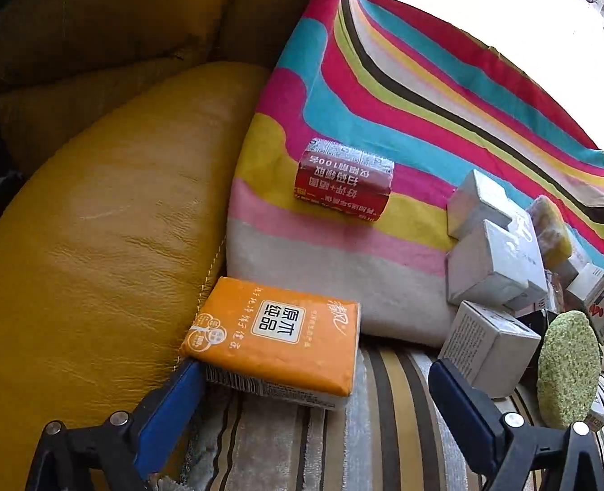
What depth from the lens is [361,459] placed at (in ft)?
0.281

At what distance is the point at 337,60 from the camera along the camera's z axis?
0.252 metres

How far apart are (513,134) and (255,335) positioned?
62.3cm

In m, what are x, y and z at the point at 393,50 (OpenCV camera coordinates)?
(0.153, -0.353, 0.385)

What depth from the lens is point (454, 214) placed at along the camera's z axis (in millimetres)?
195

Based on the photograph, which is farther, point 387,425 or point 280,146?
point 280,146

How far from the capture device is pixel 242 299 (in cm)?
12.5

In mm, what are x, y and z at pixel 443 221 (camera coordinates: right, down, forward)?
(113, -22, 204)

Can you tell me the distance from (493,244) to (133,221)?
200 millimetres

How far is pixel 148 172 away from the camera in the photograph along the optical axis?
145 mm

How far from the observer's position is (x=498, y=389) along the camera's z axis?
10.9 centimetres

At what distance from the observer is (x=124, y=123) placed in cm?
16.9

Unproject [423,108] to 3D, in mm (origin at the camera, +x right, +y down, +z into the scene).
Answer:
(168, -201, 335)

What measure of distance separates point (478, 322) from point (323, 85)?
0.236 m

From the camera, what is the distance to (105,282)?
0.103 meters

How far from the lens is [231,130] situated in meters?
0.190

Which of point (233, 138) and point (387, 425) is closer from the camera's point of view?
point (387, 425)

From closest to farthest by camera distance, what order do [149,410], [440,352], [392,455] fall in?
[149,410] < [392,455] < [440,352]

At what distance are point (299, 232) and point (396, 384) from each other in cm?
10.3

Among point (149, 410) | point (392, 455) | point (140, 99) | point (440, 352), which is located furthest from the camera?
point (140, 99)

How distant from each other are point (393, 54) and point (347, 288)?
0.445 metres

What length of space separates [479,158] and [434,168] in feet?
0.372

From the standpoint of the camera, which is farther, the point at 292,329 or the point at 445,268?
the point at 445,268
